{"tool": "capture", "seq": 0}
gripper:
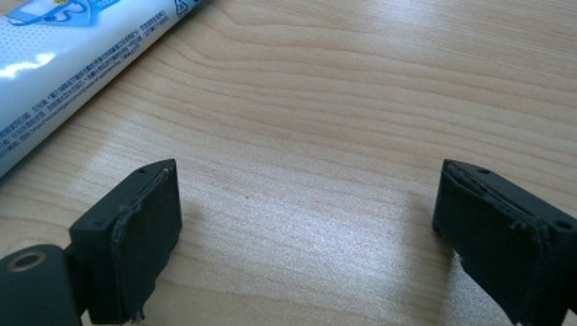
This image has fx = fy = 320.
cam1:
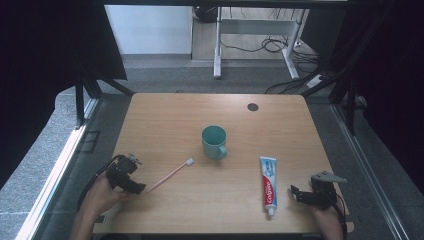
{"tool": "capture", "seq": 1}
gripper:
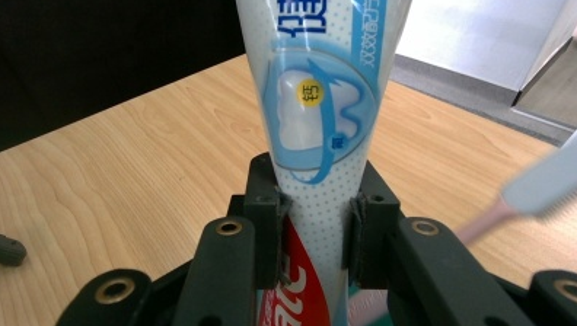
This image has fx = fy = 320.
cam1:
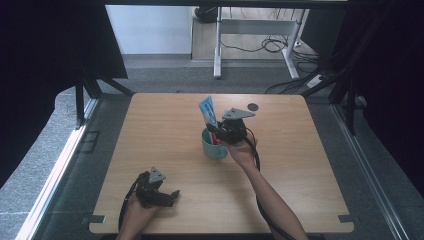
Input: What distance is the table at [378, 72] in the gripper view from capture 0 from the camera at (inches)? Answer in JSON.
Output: {"answer_in": 5.3}
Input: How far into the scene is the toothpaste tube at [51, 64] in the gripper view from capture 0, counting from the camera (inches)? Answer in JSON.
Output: {"answer_in": 4.1}
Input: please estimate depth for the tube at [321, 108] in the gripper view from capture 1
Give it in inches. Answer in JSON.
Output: {"answer_in": 2.8}
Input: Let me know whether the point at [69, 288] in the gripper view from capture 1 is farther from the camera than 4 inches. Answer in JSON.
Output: {"answer": true}
